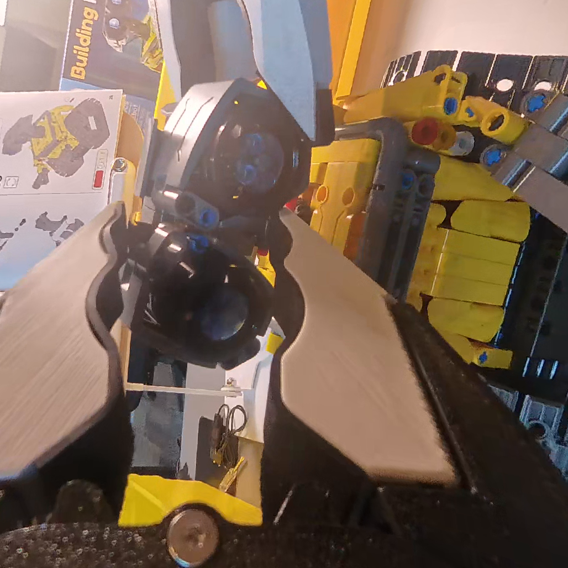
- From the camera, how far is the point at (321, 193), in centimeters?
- That's 17.3 cm.
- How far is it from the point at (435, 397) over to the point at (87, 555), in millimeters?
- That's roughly 58 mm.
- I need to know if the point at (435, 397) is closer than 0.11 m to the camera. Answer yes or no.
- Yes
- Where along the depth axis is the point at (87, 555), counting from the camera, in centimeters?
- I'd say 4.9 cm.
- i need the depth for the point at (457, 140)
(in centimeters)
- Estimated at 15.5 cm.
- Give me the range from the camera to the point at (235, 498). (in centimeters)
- That's 42.5 cm.
